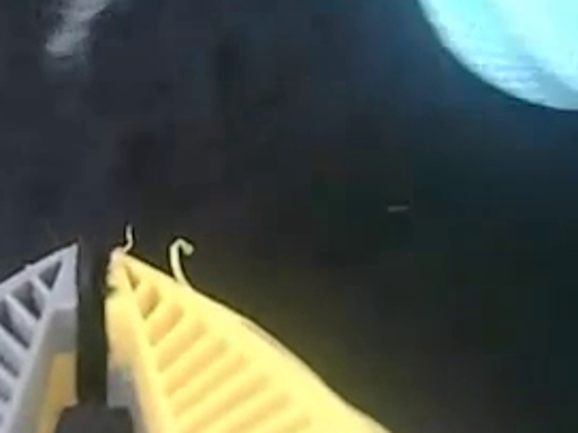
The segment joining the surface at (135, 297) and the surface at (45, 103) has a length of 4.0 centimetres.
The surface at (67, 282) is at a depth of 12.1 centimetres.
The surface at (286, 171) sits 14.3 centimetres from the camera.
